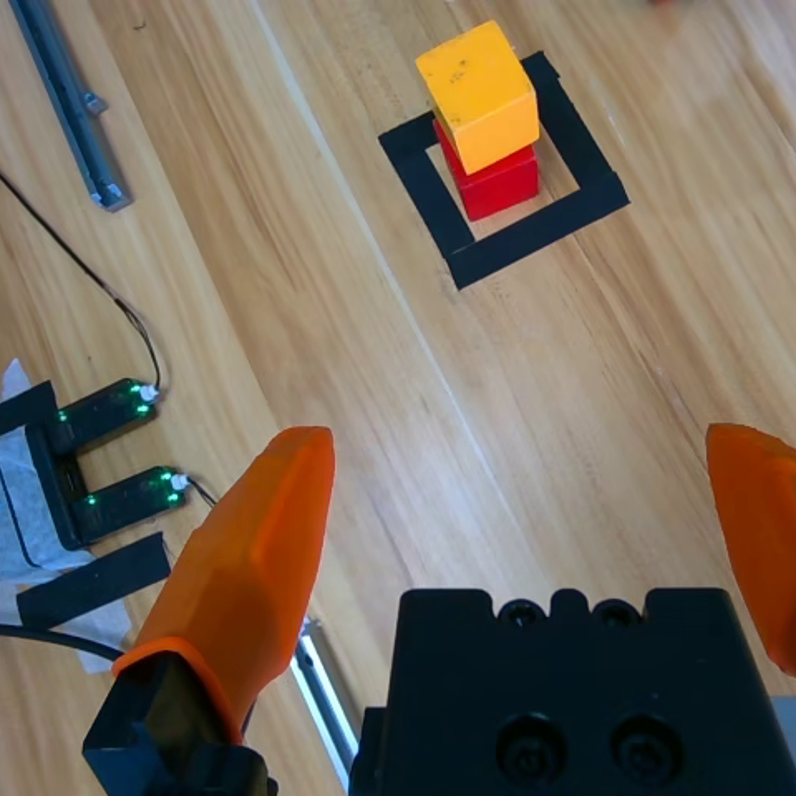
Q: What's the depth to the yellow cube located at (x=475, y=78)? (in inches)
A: 10.8
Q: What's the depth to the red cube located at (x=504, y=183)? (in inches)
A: 12.7
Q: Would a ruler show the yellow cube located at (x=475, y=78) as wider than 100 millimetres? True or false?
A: false
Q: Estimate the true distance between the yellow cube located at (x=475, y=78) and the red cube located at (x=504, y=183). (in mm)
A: 57
